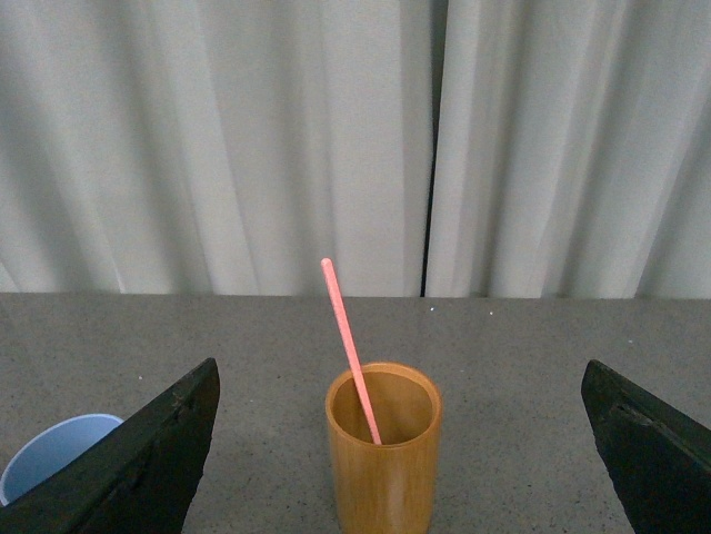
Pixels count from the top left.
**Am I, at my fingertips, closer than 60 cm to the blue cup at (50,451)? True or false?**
True

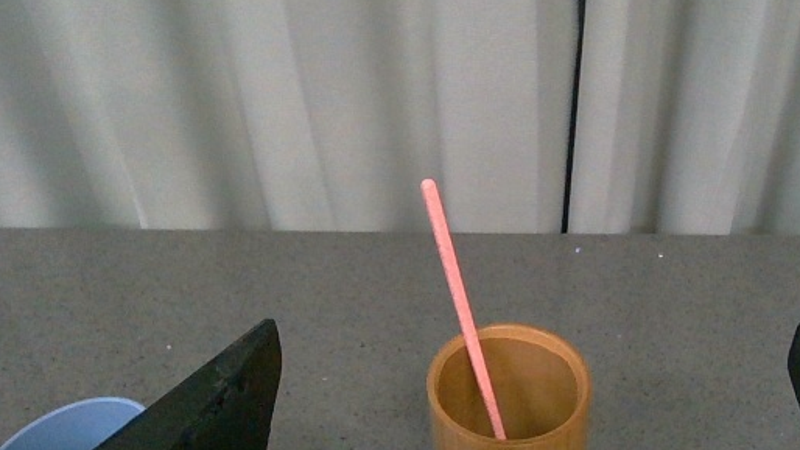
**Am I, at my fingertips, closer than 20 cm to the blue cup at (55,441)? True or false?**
False

